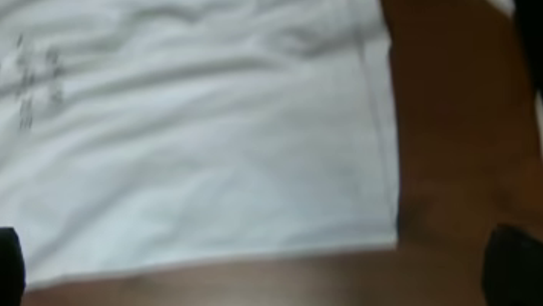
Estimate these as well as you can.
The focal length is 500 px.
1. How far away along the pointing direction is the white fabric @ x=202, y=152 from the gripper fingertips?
28.9 cm.
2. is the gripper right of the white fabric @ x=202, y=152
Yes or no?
Yes.
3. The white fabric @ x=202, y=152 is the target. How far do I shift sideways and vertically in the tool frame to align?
4.0 cm left / 15.8 cm down.
